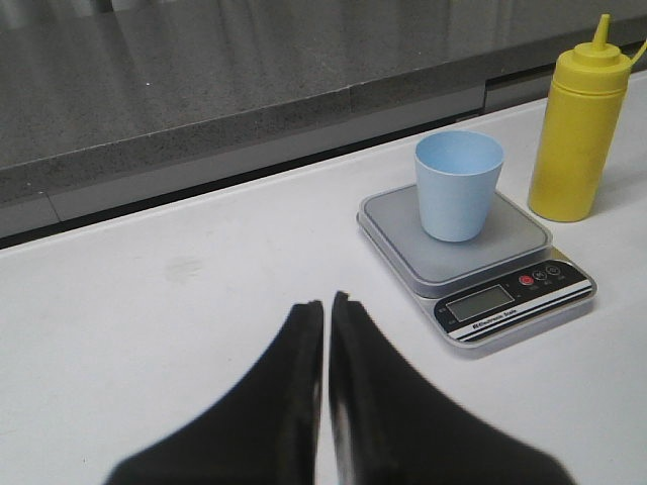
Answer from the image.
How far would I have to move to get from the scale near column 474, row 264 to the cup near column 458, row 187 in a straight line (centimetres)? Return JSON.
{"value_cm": 7.5}
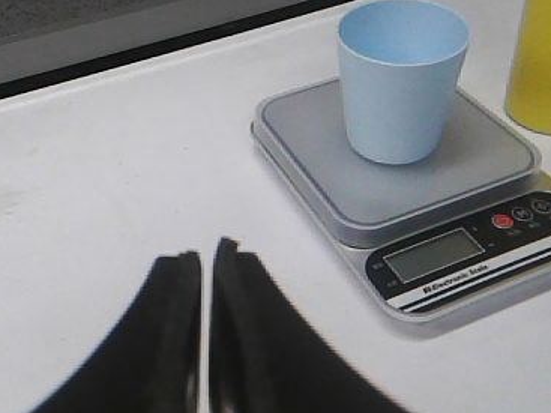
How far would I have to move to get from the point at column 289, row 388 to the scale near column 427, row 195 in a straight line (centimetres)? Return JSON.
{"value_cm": 38.3}
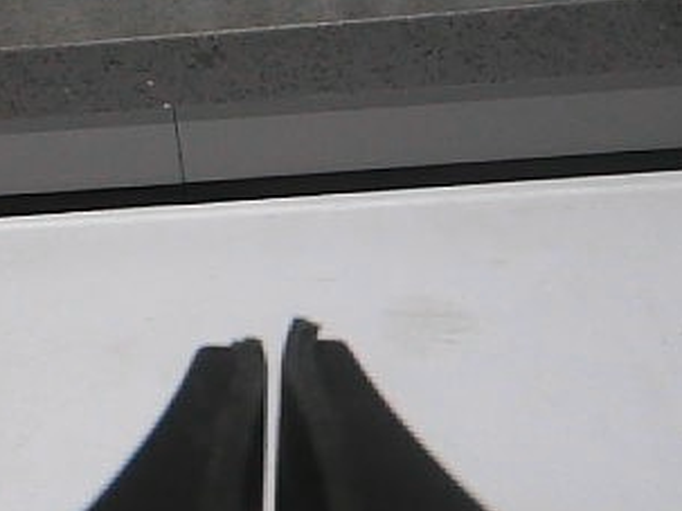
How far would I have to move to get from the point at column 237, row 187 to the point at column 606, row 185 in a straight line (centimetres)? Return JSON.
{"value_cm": 19.3}
